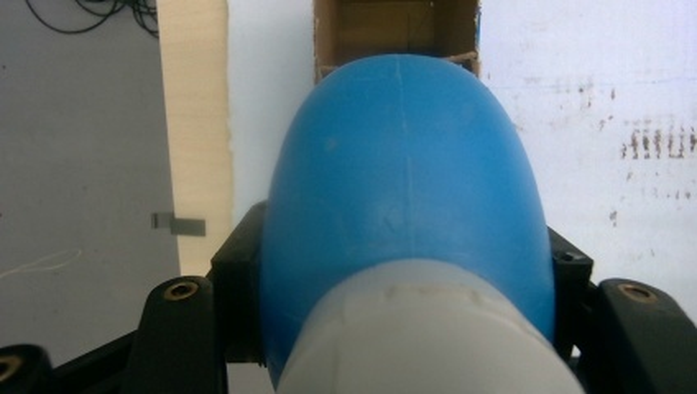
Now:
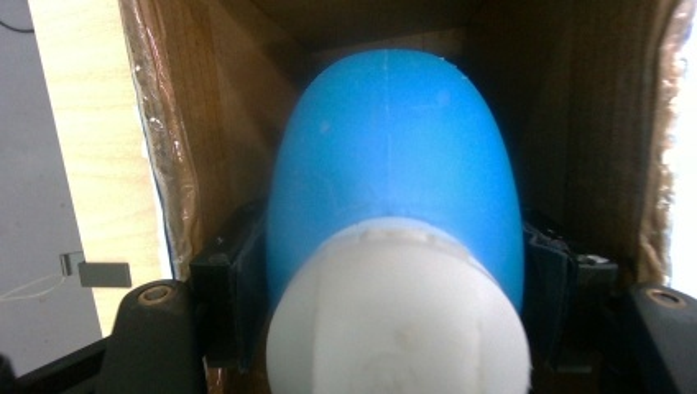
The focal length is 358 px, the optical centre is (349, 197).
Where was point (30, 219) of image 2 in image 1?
[52, 198]
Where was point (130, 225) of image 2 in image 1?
[211, 194]
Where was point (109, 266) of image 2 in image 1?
[191, 221]
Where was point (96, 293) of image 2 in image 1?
[180, 239]
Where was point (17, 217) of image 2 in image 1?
[40, 196]
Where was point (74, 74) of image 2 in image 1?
[185, 94]
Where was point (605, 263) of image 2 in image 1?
on the gripper
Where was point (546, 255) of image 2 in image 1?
on the gripper
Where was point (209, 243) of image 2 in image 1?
on the gripper
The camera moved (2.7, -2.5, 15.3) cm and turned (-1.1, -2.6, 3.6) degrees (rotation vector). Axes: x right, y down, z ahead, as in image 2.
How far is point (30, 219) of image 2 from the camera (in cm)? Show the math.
Same point in image 1: (52, 198)
Lens distortion: small
Without the rotation = (52, 198) rotated by (1.1, 2.6, -3.6) degrees = (79, 209)
Shift in x = 79 - 30 = 49 px
Pixels from centre = 79 - 349 = -270 px
Depth = (focal length * move right - pixels from centre * move ahead) / shift = (358 * 2.7 - (-270) * 15.3) / 49 = (966.6 - (-4131)) / 49 = 5097.6 / 49 = 104.0 cm
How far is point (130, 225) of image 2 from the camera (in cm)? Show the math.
Same point in image 1: (211, 194)
Lens distortion: small
Without the rotation = (211, 194) rotated by (1.1, 2.6, -3.6) degrees = (229, 195)
Shift in x = 229 - 130 = 99 px
Pixels from centre = 229 - 349 = -120 px
Depth = (focal length * move right - pixels from centre * move ahead) / shift = (358 * 2.7 - (-120) * 15.3) / 99 = (966.6 - (-1836)) / 99 = 2802.6 / 99 = 28.3 cm
